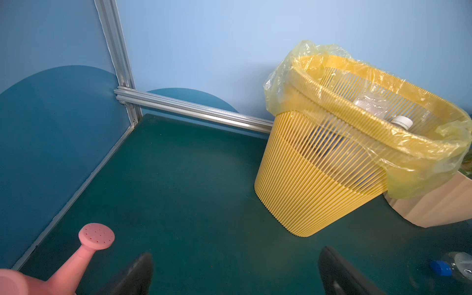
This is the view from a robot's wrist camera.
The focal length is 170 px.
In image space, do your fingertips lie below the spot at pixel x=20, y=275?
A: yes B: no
B
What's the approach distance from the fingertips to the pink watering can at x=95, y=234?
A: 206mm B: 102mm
B
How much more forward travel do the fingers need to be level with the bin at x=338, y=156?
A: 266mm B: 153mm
B
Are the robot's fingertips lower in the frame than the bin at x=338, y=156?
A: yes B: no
A
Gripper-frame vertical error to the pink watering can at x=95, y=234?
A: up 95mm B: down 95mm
B
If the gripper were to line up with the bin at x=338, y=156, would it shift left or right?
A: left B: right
B
